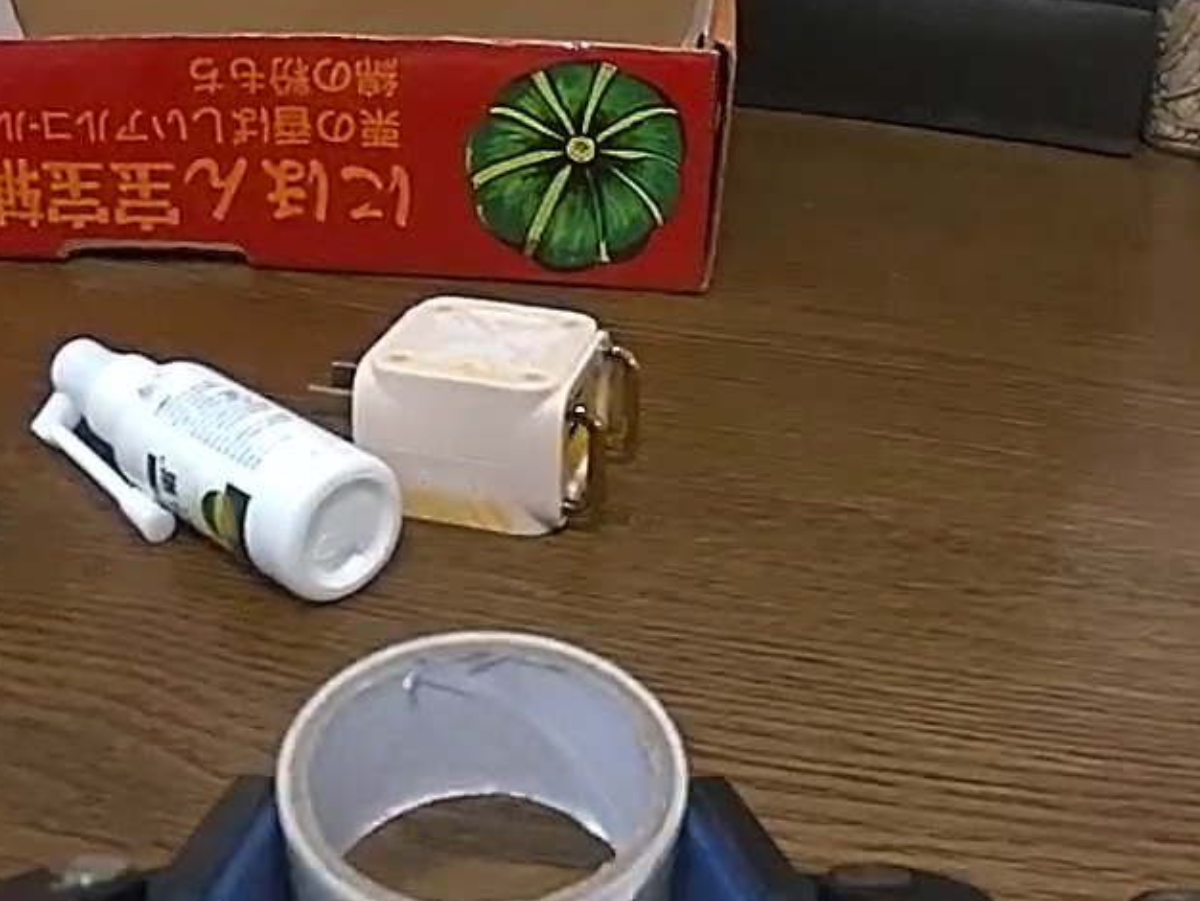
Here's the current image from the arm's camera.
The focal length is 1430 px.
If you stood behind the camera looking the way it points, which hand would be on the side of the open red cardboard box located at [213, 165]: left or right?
left
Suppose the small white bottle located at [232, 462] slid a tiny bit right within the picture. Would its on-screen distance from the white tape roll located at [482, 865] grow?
no
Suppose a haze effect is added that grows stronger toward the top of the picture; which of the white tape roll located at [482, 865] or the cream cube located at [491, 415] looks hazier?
the cream cube
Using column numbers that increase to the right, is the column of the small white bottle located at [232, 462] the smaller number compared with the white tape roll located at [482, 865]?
yes
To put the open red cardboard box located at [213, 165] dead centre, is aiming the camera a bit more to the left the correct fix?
yes
